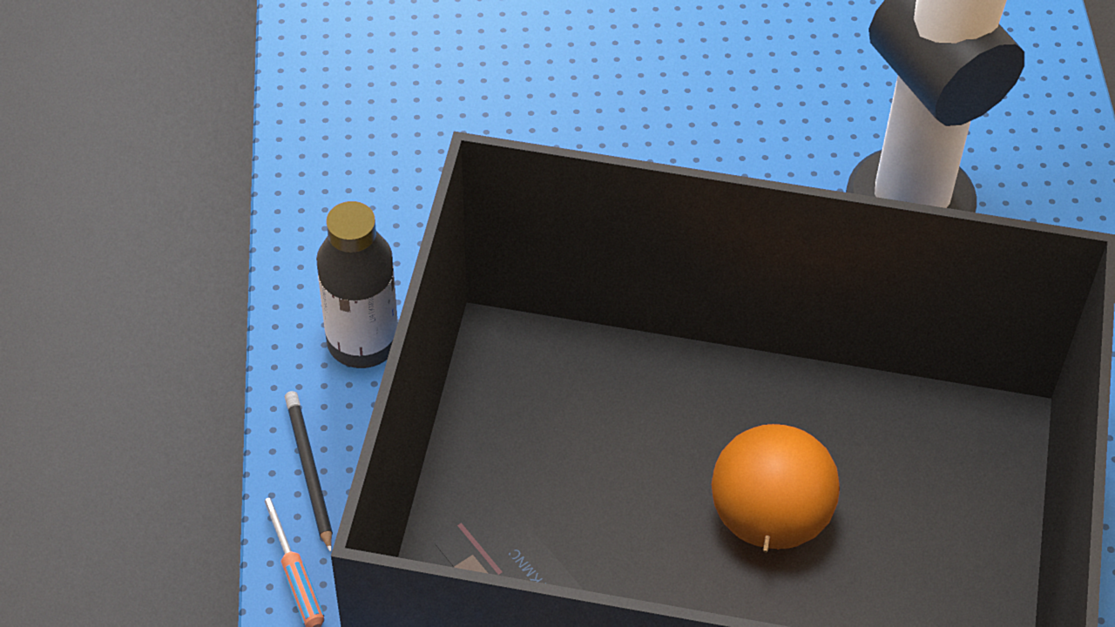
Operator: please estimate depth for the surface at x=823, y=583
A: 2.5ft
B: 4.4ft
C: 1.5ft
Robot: B
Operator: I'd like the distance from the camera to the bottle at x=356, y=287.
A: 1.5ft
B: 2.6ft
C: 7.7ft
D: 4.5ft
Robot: D
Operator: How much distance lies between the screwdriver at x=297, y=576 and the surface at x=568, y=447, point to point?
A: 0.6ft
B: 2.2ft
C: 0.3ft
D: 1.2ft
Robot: A
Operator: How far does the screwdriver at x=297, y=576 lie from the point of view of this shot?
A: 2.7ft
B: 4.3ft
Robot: B
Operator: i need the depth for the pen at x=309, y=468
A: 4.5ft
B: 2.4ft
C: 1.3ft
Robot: A
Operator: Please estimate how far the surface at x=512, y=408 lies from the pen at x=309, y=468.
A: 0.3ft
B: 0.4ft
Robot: B
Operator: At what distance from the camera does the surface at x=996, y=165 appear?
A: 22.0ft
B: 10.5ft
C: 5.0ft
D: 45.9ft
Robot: C
